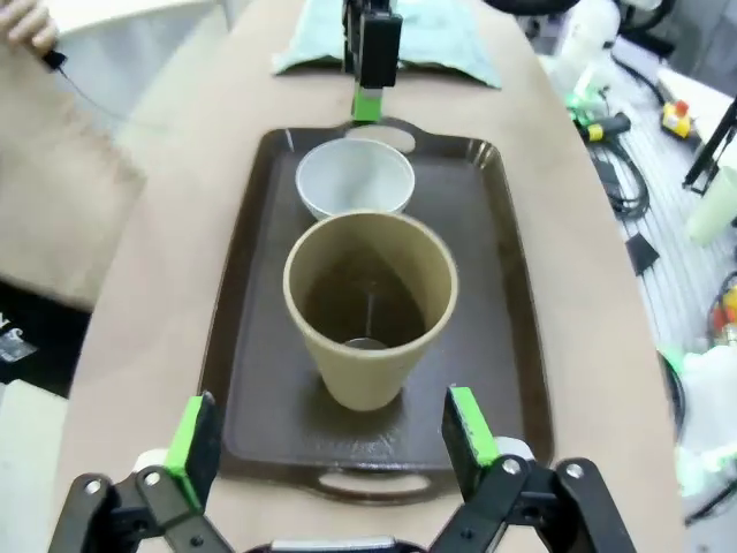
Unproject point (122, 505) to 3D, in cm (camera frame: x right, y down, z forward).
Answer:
(-5.7, 5.3, 8.0)

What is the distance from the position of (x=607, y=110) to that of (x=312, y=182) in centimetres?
80.5

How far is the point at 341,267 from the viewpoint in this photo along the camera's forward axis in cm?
26.3

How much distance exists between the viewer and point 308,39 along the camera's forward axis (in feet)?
2.044

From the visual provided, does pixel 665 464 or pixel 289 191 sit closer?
pixel 665 464

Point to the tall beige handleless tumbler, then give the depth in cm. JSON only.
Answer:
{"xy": [369, 304], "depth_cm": 31.1}

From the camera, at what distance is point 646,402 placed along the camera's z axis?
0.335m

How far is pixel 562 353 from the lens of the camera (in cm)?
36.4

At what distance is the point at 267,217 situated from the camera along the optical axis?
43.4 cm

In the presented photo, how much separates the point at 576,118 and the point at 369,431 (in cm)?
84.7

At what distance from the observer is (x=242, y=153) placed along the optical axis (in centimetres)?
48.8

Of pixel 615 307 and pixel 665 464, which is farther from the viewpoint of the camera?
pixel 615 307

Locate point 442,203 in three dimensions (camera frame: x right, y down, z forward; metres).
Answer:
(0.092, -0.091, 0.450)

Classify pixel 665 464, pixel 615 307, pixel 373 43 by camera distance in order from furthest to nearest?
pixel 615 307
pixel 665 464
pixel 373 43

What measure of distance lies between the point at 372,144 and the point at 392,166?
0.103 feet

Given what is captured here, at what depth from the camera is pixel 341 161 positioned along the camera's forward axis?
0.426 m

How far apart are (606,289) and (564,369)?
0.117 metres

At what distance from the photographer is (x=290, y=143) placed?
483 millimetres
